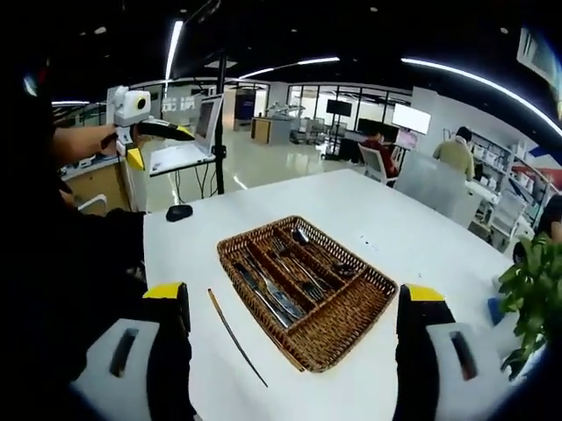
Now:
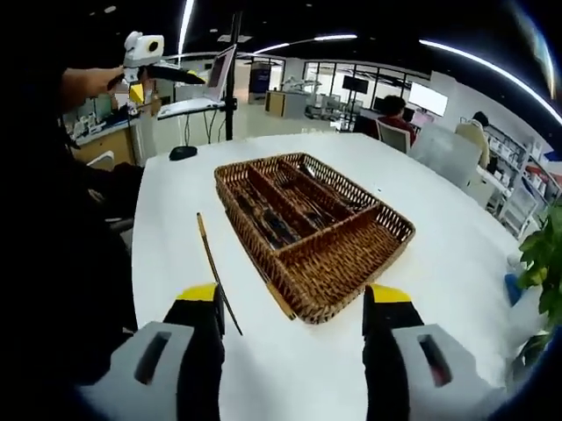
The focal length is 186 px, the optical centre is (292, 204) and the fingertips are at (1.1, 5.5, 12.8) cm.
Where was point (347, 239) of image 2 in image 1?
[339, 303]
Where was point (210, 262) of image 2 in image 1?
[231, 337]
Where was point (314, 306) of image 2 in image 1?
[318, 367]
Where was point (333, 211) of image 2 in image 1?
[326, 278]
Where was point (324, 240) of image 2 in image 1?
[321, 309]
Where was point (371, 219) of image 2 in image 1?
[359, 280]
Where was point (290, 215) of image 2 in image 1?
[291, 289]
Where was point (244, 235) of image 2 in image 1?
[253, 307]
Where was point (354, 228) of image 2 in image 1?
[345, 291]
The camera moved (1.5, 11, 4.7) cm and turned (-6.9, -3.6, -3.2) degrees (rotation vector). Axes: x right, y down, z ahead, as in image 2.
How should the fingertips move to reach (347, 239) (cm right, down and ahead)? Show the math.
Match in image 1: (339, 303)
Lens distortion: too large to triangulate
Depth ≈ 31.1 cm
Right of the camera ≈ 9.6 cm
Down from the camera ≈ 6.3 cm
From the fingertips = (right, down, depth) - fingertips = (9.6, 6.3, 31.1) - (1.1, 5.5, 12.8) = (8.5, 0.8, 18.3) cm
Between the fingers? no
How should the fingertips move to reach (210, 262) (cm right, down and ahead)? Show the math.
Match in image 1: (231, 337)
Lens distortion: too large to triangulate
Depth ≈ 24.4 cm
Right of the camera ≈ -12.1 cm
Down from the camera ≈ 8.7 cm
From the fingertips = (right, down, depth) - fingertips = (-12.1, 8.7, 24.4) - (1.1, 5.5, 12.8) = (-13.2, 3.2, 11.6) cm
Between the fingers? no
